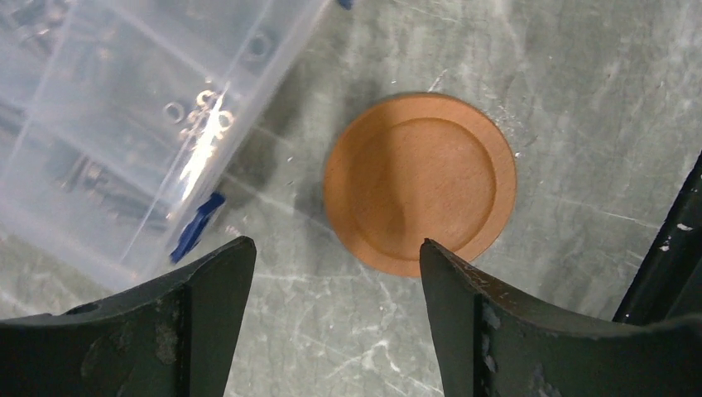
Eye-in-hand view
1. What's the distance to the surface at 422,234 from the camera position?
17.7 centimetres
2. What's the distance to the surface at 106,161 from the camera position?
13.8 centimetres
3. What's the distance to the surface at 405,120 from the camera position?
15.9 centimetres
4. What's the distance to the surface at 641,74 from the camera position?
15.4 centimetres
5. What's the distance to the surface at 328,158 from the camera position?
17.2 centimetres
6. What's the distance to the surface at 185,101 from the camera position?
15.8 centimetres
